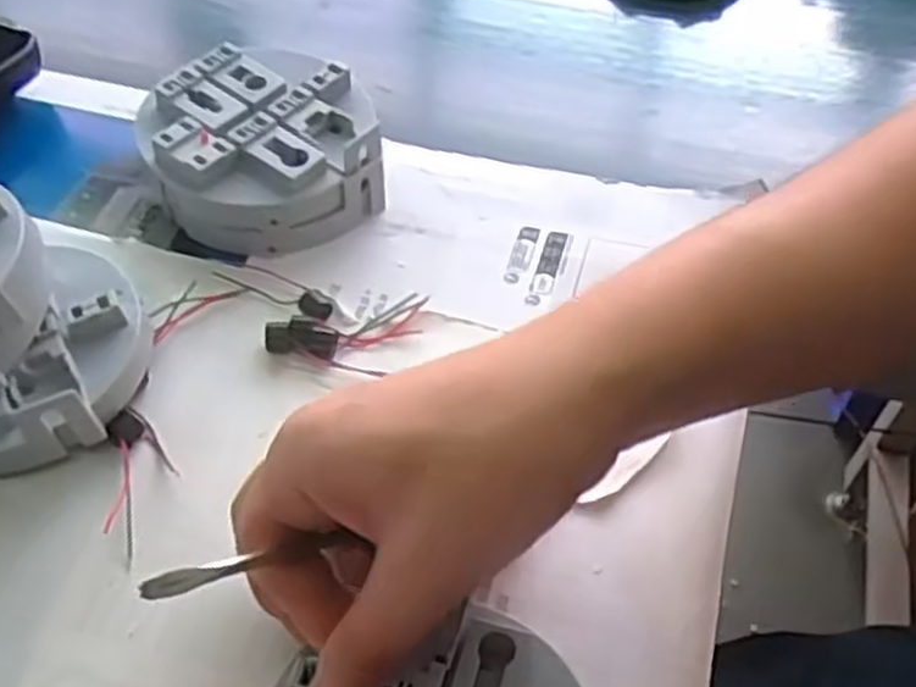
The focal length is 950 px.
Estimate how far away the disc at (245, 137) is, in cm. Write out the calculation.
Edges: (136, 144), (381, 144)
Actual size ~ 11.1 cm
Apparent size = 381 - 136 = 245 px
Depth = focal length * actual size / apparent size = 950 * 11.1 / 245 = 43.0 cm
